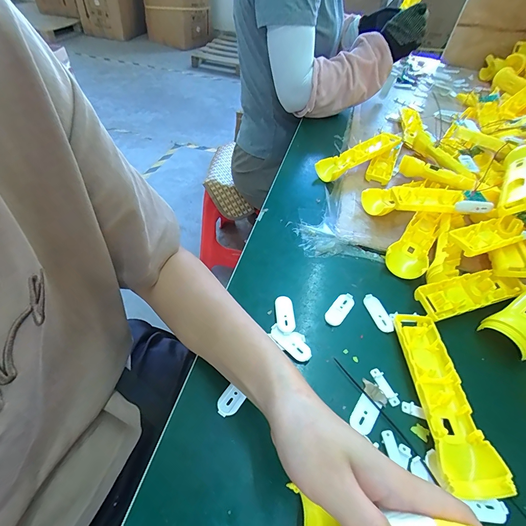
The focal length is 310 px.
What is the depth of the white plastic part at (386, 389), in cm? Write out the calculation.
Endpoints: (372, 369), (398, 405)
Actual size ≈ 4.4 cm
Size in the image = sqrt((398 - 372)^2 + (405 - 369)^2) = 44 px
Depth = focal length * actual size / size in the image = 310 * 4.4 / 44 = 31.0 cm
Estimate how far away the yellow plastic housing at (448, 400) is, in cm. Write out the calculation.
Endpoints: (394, 316), (489, 499)
Actual size ≈ 19.7 cm
Size in the image = sqrt((489 - 394)^2 + (499 - 316)^2) = 206 px
Depth = focal length * actual size / size in the image = 310 * 19.7 / 206 = 29.6 cm
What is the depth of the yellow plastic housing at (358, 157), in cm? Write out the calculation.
Endpoints: (317, 175), (397, 135)
Actual size ≈ 16.3 cm
Size in the image = sqrt((397 - 317)^2 + (175 - 135)^2) = 89 px
Depth = focal length * actual size / size in the image = 310 * 16.3 / 89 = 56.8 cm
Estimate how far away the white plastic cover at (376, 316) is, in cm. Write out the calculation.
Endpoints: (365, 295), (392, 332)
Actual size ≈ 5.4 cm
Size in the image = sqrt((392 - 365)^2 + (332 - 295)^2) = 46 px
Depth = focal length * actual size / size in the image = 310 * 5.4 / 46 = 36.4 cm
